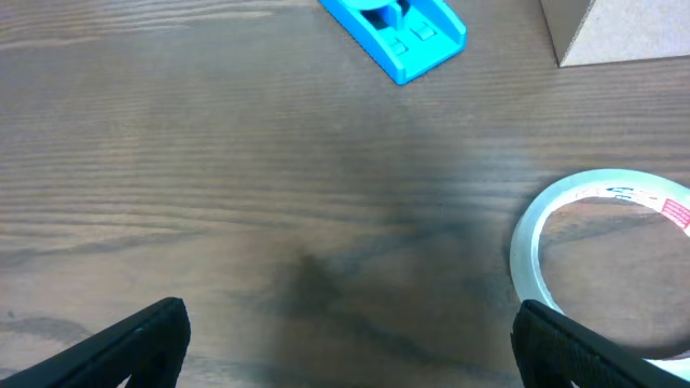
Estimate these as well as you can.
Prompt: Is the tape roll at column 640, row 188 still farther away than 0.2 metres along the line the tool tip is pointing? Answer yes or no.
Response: no

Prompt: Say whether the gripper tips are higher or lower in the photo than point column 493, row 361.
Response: higher

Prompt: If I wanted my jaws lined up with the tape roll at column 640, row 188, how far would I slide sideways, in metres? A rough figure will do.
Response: right by 0.14 metres

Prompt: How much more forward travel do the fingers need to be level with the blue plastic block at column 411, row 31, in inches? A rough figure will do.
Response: 7 inches

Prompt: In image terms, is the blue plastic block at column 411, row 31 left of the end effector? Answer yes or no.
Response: no

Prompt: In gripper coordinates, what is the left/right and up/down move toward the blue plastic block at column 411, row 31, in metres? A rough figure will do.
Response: right by 0.04 metres, then up by 0.07 metres

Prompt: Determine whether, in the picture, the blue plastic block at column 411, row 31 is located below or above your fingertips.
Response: above

